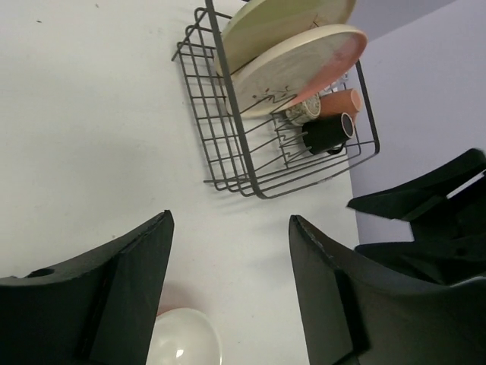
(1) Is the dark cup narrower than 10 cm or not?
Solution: yes
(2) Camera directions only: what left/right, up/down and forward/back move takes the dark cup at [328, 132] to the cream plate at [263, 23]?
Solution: 13.2 cm to the left / 10.4 cm up / 18.1 cm back
